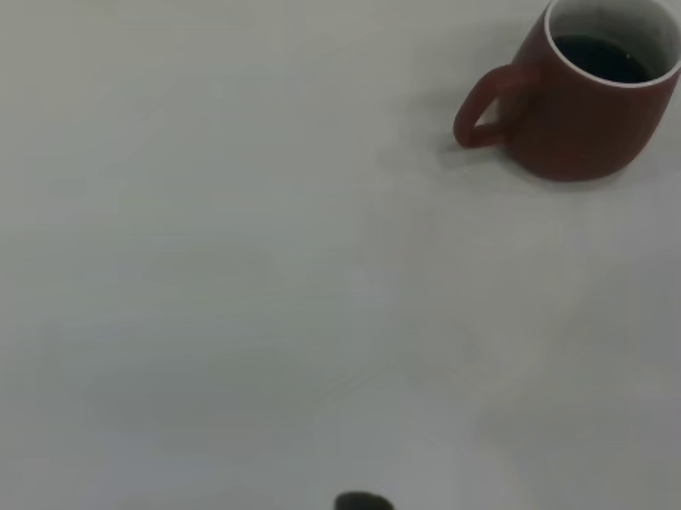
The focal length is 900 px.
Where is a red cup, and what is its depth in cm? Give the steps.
Location: (571, 125)
Edges: (524, 41), (641, 149)
Span in the image = √((641 − 524)² + (149 − 41)²) = 159 px
Physical span ≈ 9.8 cm
Depth = focal length × physical span ÷ span in the image = 900 × 9.8 ÷ 159 = 55.5 cm
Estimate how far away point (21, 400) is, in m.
0.506
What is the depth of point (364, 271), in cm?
54.4
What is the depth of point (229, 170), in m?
0.577
